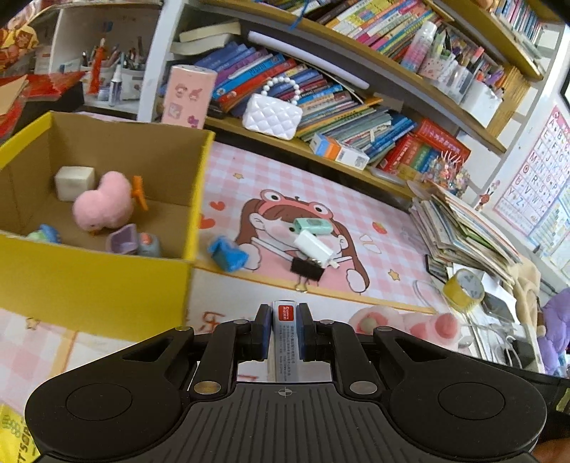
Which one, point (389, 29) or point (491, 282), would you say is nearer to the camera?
point (389, 29)

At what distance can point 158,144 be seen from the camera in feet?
0.96

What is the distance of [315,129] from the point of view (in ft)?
2.07

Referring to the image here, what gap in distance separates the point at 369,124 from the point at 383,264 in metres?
0.40

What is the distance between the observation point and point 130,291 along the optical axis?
0.15 m

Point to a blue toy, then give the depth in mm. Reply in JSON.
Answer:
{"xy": [228, 255], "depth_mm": 296}

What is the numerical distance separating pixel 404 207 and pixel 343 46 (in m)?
0.47

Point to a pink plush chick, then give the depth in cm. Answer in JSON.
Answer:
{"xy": [103, 201], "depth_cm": 24.6}

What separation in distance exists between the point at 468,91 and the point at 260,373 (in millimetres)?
738

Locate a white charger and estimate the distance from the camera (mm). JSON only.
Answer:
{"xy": [314, 245], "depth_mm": 345}

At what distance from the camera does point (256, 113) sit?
543 millimetres

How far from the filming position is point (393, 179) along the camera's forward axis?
695 millimetres

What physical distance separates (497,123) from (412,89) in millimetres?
295

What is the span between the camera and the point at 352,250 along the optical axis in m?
0.45

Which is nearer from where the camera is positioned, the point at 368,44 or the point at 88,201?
the point at 88,201

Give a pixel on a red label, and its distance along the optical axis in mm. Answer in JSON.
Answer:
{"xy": [286, 313], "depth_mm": 126}

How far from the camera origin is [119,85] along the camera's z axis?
1.693 ft

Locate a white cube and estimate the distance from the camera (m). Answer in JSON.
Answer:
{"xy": [74, 182], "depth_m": 0.259}

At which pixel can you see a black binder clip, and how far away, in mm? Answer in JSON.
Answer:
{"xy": [307, 270], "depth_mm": 348}

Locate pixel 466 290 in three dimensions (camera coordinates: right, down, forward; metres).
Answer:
(0.391, 0.098, 0.478)

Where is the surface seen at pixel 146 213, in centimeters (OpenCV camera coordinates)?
(-18.8, -4.2, 32.1)

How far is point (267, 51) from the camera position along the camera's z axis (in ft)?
1.68

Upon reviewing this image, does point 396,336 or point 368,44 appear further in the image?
point 368,44
